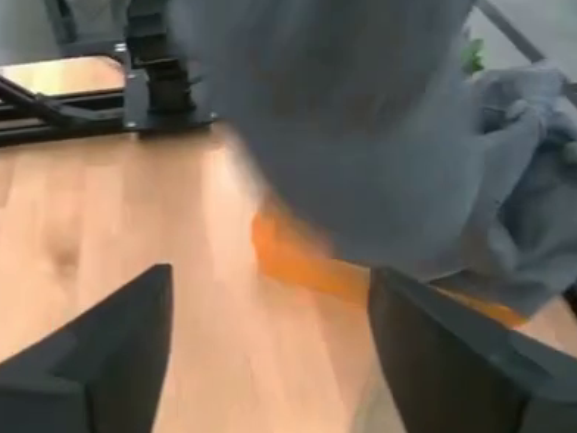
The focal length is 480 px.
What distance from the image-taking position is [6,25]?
7.626 feet

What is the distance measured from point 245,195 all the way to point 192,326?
0.185 m

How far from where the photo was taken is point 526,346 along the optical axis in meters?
0.075

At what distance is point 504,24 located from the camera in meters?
2.534

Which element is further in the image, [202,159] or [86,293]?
[202,159]

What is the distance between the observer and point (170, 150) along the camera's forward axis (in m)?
0.631

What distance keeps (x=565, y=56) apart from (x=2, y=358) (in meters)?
2.610

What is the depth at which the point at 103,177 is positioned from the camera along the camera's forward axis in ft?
1.935

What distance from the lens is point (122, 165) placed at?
606mm

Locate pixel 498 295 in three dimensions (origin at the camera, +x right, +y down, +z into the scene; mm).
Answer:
(170, 65, 419)

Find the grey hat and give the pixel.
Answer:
[373, 100]

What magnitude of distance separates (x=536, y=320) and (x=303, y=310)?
0.222 metres

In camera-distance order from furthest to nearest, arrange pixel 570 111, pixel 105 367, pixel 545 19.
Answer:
pixel 545 19 > pixel 570 111 > pixel 105 367

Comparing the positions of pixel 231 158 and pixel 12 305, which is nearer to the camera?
pixel 12 305

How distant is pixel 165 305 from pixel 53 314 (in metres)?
0.430

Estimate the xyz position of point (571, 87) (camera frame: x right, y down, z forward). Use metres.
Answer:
(1.201, -0.552, 2.219)

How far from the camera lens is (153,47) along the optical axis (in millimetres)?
568

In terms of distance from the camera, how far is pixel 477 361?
0.072 metres
